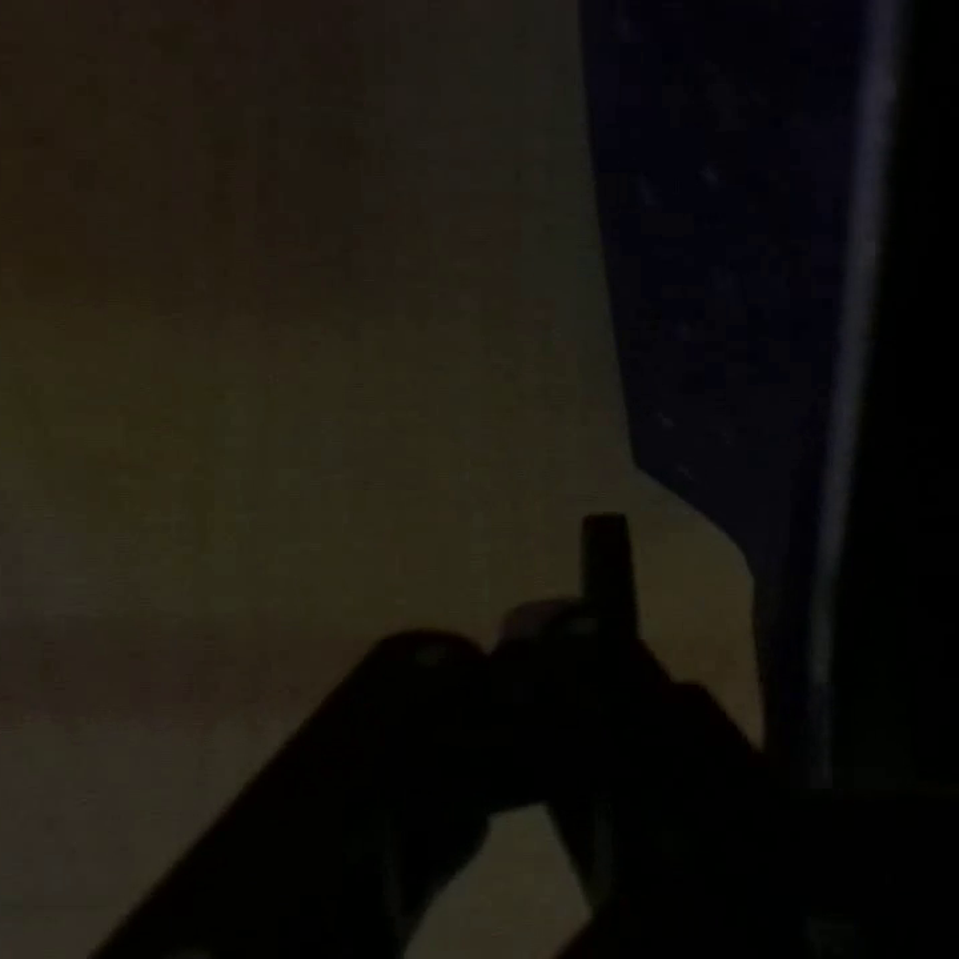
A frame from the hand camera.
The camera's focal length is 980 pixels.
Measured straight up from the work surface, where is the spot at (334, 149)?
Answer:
0.0 centimetres
